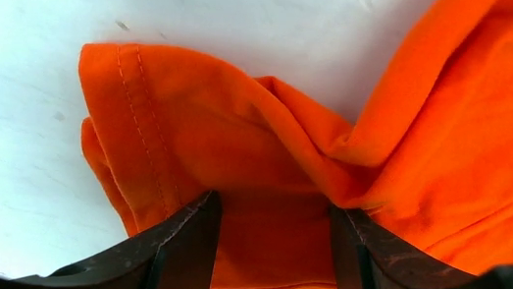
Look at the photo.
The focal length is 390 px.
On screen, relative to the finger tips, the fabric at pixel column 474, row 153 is higher.
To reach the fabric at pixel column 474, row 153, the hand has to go right.
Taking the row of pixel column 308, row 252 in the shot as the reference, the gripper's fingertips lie above it.
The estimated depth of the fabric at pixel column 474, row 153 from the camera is 13.2 cm.
